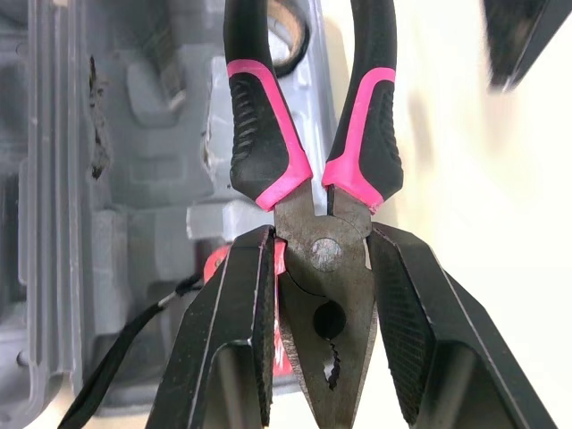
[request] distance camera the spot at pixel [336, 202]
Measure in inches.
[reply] About 3.7 in from the camera.
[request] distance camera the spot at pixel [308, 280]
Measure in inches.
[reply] About 3.5 in from the camera.
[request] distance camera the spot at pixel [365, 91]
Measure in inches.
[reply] About 3.8 in from the camera.
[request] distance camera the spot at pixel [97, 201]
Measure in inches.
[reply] About 5.9 in from the camera.
